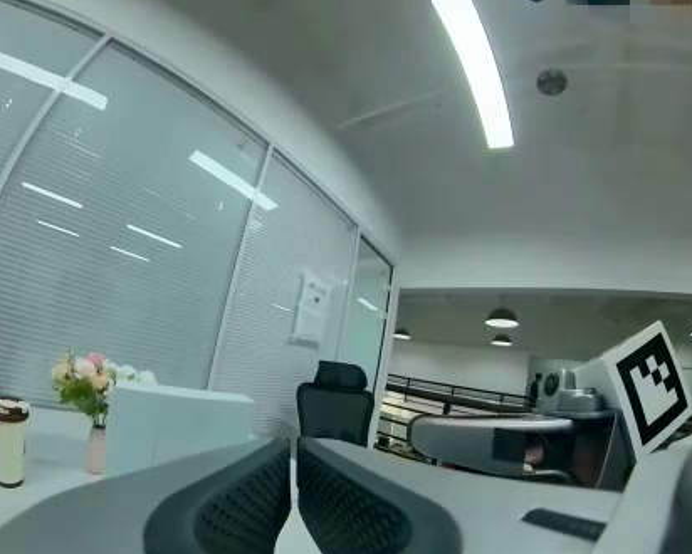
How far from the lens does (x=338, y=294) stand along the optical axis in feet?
6.944

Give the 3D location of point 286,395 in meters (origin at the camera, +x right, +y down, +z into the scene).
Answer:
(-0.381, 0.790, 1.542)

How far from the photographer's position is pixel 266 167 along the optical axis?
1510mm

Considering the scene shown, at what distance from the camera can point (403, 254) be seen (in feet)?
11.024

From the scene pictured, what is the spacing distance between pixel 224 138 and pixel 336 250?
1199 millimetres

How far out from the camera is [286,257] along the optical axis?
1.635m

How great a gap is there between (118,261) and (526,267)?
11.201 feet

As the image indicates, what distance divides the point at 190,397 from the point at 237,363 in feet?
3.364

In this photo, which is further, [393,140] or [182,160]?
[393,140]

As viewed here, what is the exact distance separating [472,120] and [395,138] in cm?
76.7

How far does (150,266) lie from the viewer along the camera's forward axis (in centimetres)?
90.1

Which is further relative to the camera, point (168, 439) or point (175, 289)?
point (175, 289)

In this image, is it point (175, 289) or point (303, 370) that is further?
point (303, 370)

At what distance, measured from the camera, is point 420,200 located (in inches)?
133.38

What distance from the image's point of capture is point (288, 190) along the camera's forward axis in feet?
5.562

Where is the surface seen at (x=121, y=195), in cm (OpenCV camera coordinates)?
(-90.8, -38.2, 80.4)

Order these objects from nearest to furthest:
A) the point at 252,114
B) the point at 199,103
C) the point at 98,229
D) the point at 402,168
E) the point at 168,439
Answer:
the point at 168,439 < the point at 98,229 < the point at 199,103 < the point at 252,114 < the point at 402,168

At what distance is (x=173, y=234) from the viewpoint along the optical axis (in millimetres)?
1006

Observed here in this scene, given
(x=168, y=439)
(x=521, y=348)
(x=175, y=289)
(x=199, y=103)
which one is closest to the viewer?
(x=168, y=439)

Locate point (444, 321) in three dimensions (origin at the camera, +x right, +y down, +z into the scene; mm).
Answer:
(2339, 1002, 5945)

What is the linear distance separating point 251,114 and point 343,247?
1.250 metres

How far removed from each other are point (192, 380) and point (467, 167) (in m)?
3.178

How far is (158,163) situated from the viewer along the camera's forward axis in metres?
0.949
